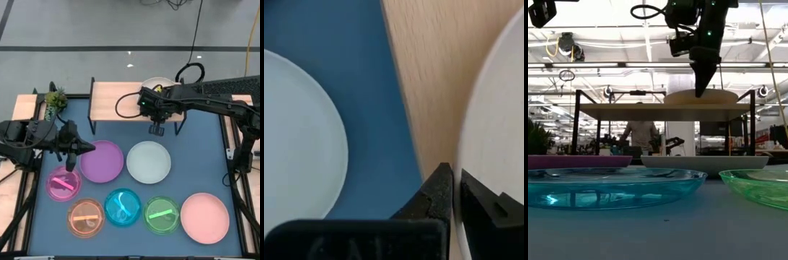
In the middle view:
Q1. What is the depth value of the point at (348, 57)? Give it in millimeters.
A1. 253

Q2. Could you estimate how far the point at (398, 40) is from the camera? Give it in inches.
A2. 4.7

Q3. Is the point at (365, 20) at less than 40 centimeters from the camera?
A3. Yes

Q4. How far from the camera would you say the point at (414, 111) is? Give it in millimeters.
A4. 125

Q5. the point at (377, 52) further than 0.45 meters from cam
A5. No

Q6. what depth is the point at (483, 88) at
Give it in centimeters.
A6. 11.0

